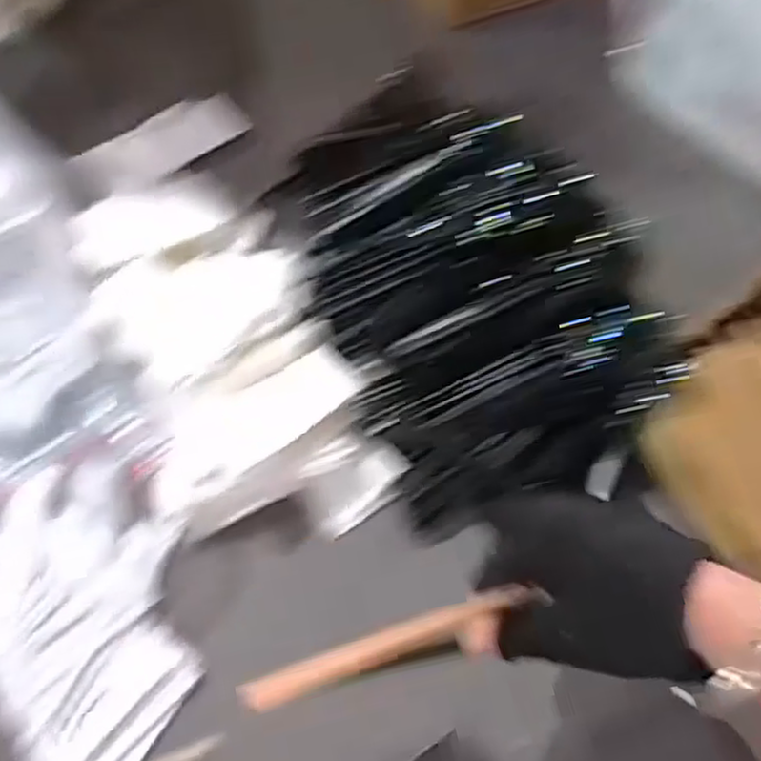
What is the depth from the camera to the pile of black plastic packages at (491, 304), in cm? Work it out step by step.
Edges: (398, 70), (575, 492)
Real span across the line of sight ≈ 32.0 cm
Apparent span = √((575 − 398)² + (492 − 70)²) = 458 px
Focal length ≈ 730 px
Depth = focal length × real span ÷ apparent span = 730 × 32.0 ÷ 458 = 51.0 cm
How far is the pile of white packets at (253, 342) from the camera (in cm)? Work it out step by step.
Edges: (155, 185), (333, 538)
Real span across the line of sight ≈ 27.6 cm
Apparent span = √((333 − 155)² + (538 − 185)²) = 395 px
Depth = focal length × real span ÷ apparent span = 730 × 27.6 ÷ 395 = 51.0 cm
